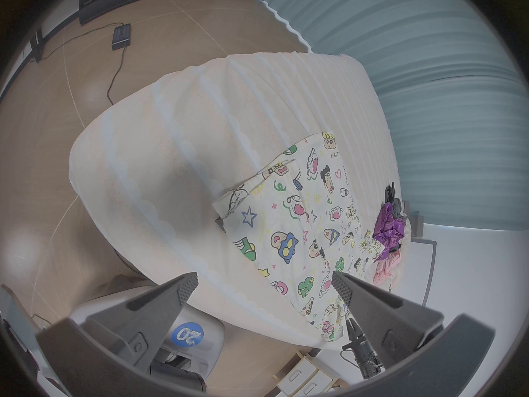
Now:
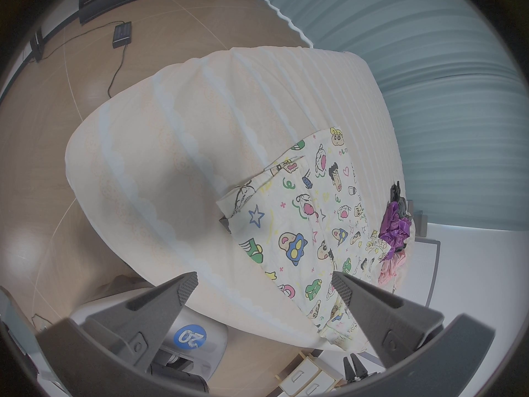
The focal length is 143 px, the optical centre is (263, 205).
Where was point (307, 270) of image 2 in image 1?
[299, 268]
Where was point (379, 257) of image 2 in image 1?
[373, 257]
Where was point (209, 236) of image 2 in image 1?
[205, 235]
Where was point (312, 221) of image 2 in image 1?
[302, 221]
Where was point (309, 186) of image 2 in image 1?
[300, 188]
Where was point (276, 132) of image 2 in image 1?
[269, 137]
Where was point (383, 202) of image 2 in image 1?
[377, 203]
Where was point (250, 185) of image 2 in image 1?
[243, 188]
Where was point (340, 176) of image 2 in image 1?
[331, 178]
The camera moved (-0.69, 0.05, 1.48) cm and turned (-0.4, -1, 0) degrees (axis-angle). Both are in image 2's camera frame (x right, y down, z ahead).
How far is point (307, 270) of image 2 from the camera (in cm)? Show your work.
Match in image 1: (299, 268)
Lens distortion: too large to triangulate
Estimated depth ~ 22.4 cm
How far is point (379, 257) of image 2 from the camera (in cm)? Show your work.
Match in image 1: (373, 257)
Lens distortion: too large to triangulate
Estimated depth ~ 45.7 cm
